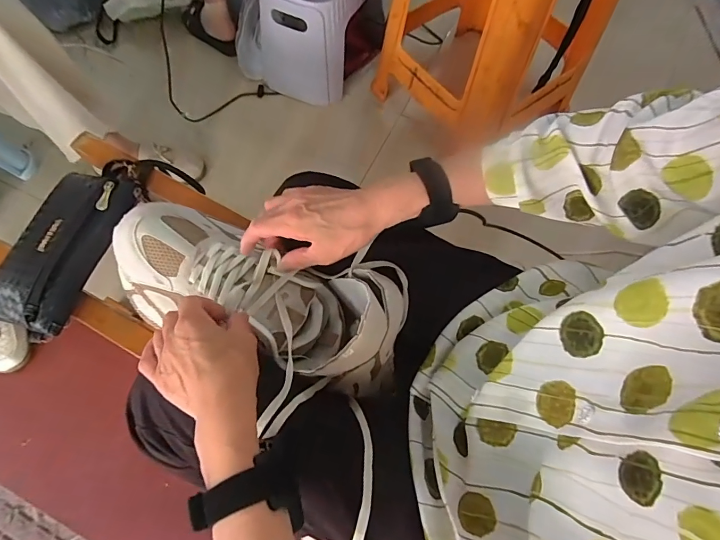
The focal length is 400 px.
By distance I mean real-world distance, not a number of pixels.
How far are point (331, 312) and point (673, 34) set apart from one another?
4.683 ft

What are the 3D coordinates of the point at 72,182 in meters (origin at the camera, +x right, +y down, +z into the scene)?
(-0.383, -0.117, 0.538)

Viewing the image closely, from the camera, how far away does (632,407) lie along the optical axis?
0.24m

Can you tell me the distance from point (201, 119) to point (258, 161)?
163 mm

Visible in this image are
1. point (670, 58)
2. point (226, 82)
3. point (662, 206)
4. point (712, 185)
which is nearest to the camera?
point (712, 185)

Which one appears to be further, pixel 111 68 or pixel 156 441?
pixel 111 68

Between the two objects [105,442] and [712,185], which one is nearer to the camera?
[712,185]

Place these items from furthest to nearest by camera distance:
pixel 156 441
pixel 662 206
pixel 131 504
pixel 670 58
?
pixel 670 58
pixel 131 504
pixel 156 441
pixel 662 206

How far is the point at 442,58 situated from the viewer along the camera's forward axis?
44.93 inches

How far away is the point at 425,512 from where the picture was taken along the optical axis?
347 millimetres

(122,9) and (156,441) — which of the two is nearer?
(156,441)

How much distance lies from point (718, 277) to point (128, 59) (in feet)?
4.42

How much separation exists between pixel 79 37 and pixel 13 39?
2.261ft

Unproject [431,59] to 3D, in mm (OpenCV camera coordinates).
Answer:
(203, -595, 1142)

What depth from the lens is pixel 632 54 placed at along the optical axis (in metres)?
1.27

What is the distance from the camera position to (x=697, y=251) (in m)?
0.25

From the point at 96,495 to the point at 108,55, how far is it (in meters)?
1.08

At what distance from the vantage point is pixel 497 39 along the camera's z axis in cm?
68.2

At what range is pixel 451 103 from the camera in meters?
0.85

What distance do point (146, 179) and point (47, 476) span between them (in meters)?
0.61

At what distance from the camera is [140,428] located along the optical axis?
0.36 metres

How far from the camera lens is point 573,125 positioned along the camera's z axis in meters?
0.34

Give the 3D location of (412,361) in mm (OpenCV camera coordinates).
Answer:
(60, 105, 463)
